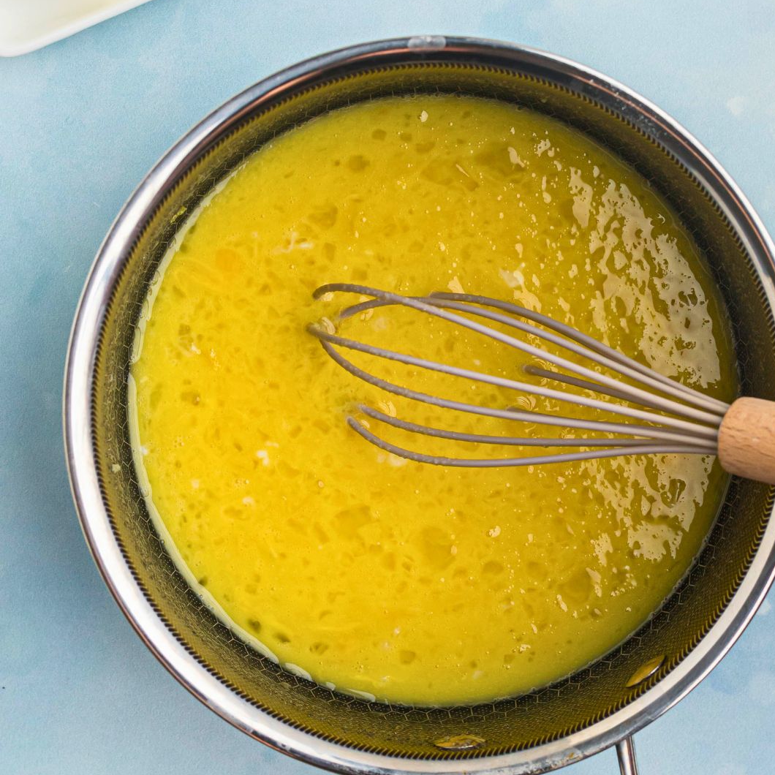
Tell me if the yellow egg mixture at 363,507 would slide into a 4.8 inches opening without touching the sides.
no

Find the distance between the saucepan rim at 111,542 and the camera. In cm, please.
~37.0 centimetres

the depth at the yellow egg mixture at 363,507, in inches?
~15.4 inches

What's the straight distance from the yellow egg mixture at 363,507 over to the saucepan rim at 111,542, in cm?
~7.1 centimetres

